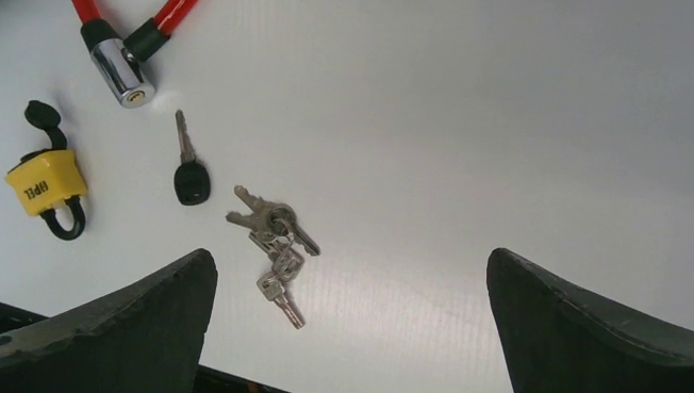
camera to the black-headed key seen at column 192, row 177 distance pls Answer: Roughly 12 in from the viewpoint.
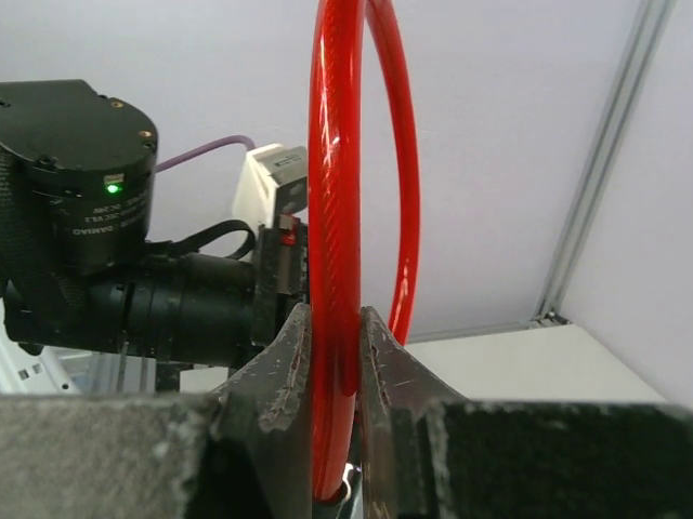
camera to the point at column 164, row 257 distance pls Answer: Roughly 9 in from the viewpoint.
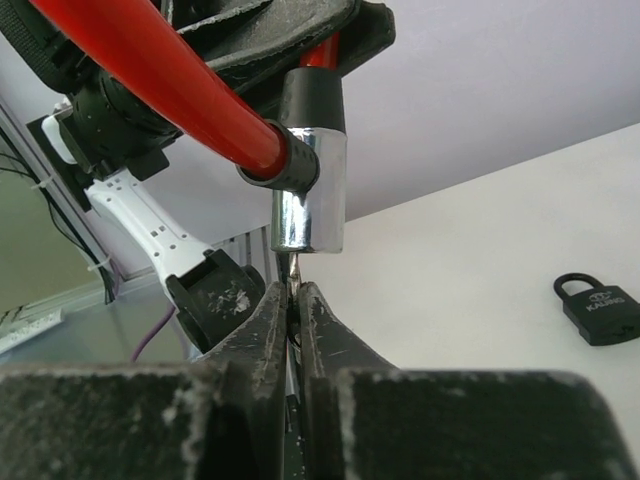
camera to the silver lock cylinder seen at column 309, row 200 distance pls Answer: Roughly 5 in from the viewpoint.
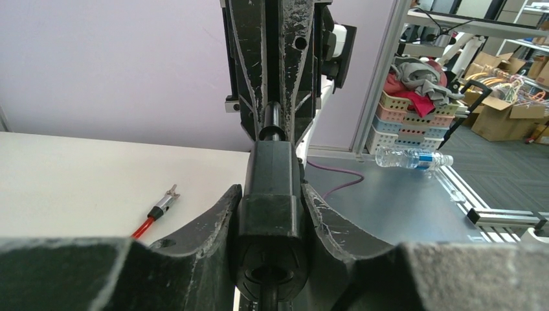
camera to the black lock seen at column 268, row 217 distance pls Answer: Roughly 3 in from the viewpoint.
